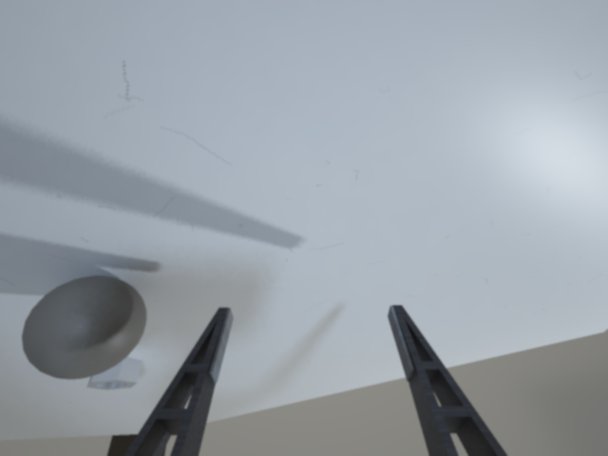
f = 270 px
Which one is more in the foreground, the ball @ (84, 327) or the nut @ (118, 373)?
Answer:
the ball
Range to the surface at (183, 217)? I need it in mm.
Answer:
105 mm
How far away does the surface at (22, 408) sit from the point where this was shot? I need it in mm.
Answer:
314 mm
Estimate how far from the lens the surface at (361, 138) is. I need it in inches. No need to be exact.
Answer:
3 in
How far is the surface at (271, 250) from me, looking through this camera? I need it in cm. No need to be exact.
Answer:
13 cm
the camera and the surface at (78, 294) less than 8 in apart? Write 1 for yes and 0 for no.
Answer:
1
